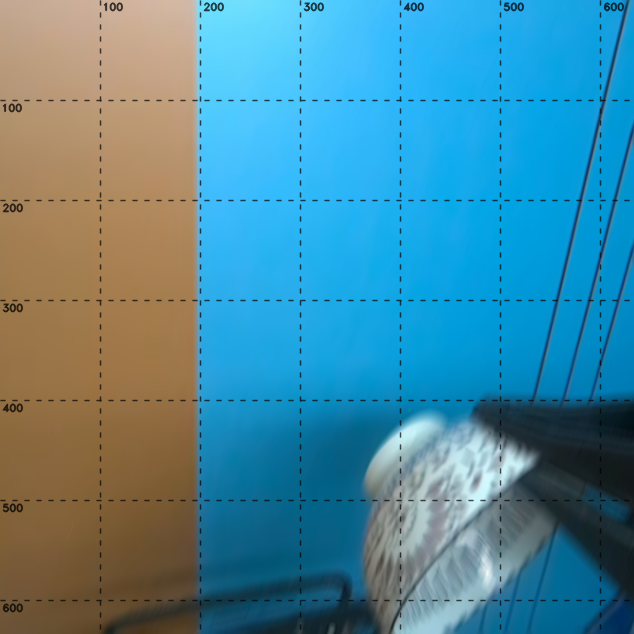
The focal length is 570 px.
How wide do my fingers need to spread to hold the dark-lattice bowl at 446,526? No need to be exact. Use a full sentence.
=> The estimated width of the dark-lattice bowl at 446,526 is 8 centimetres.
